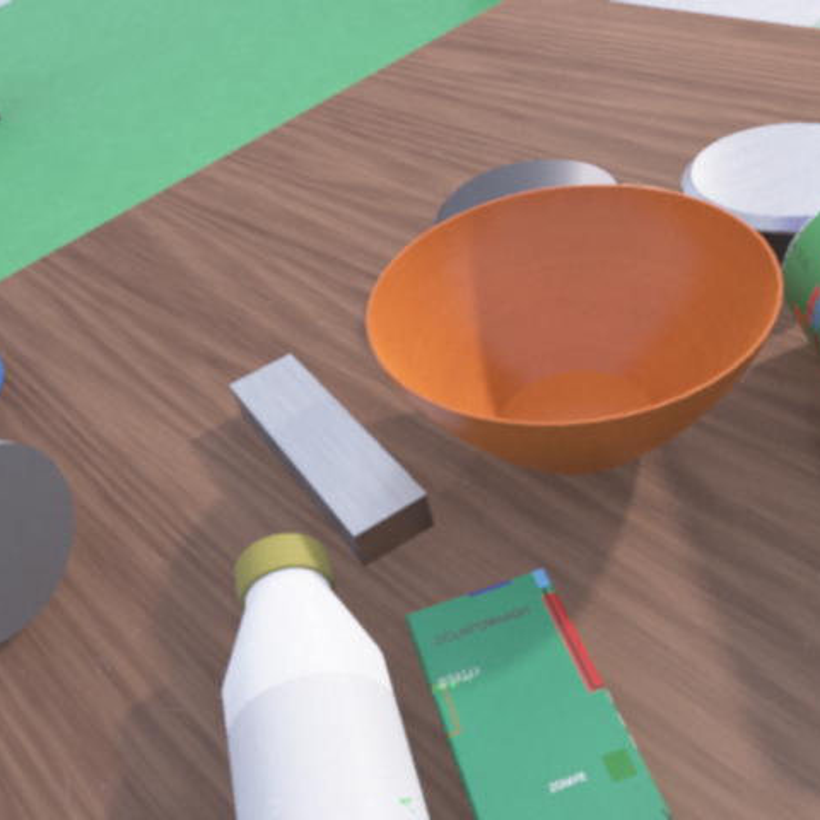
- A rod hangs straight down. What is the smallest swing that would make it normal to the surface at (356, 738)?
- 32 deg.
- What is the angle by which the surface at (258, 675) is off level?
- 22 deg.
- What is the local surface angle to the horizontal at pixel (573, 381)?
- 0 deg.
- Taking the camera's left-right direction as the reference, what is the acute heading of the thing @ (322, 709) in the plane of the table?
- 75 deg.
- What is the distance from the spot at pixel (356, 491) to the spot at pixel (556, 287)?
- 4.5in.
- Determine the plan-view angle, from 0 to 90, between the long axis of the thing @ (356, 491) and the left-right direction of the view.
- 58 deg.
